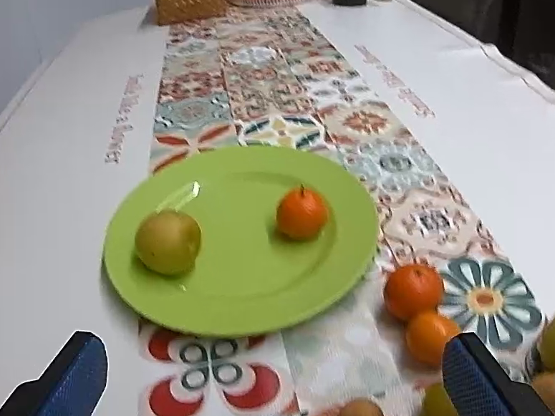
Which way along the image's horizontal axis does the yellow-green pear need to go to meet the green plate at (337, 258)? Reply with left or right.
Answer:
Right
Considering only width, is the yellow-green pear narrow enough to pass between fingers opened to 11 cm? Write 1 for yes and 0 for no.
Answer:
1
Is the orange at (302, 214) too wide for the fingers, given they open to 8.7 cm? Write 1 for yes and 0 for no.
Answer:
0
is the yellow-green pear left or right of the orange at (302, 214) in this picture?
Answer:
Left
